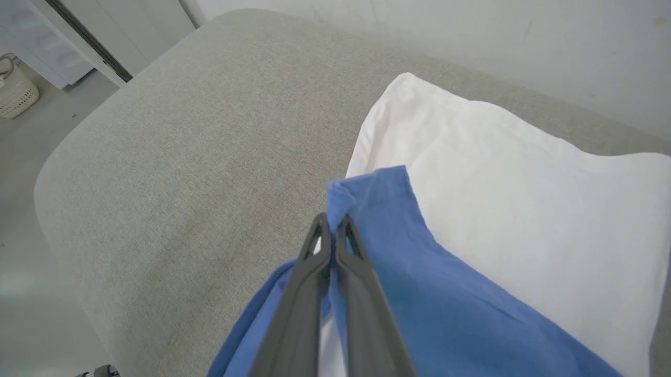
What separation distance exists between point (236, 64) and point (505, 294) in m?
0.420

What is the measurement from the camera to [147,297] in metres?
0.235

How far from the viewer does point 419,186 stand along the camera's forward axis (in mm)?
229

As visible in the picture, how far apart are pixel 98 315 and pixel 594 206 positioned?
45.1 centimetres

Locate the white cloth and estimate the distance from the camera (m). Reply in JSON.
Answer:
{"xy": [524, 183], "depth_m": 0.220}

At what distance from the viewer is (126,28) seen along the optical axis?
3.458 ft

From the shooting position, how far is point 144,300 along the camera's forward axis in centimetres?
23.5

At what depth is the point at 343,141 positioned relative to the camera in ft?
0.878

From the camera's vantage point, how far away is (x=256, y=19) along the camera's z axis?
48.4cm

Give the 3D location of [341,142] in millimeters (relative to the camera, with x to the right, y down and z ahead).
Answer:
(9, -47, 268)

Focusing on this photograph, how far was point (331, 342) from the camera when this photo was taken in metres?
0.180

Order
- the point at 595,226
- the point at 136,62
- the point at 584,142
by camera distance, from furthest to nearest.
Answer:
the point at 136,62
the point at 584,142
the point at 595,226

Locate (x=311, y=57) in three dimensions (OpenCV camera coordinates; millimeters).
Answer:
(-31, -184, 366)

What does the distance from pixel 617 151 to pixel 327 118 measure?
0.945ft

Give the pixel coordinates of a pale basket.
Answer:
[16,89]

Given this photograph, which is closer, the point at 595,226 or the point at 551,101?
the point at 595,226

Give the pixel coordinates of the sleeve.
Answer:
[388, 209]

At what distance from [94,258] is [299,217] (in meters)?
0.230

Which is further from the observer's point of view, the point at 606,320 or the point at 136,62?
the point at 136,62

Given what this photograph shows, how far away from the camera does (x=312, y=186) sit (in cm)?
24.4
